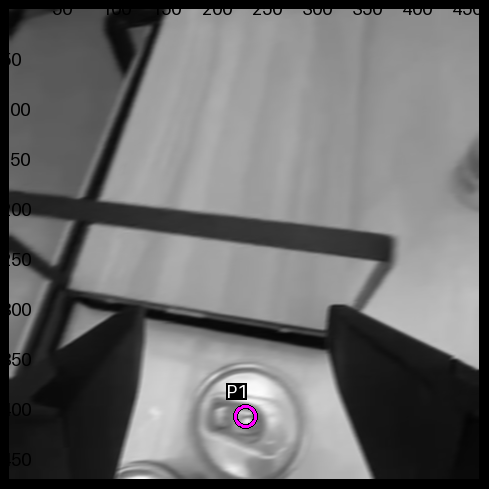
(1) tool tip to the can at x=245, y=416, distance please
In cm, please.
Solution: 8.3 cm.
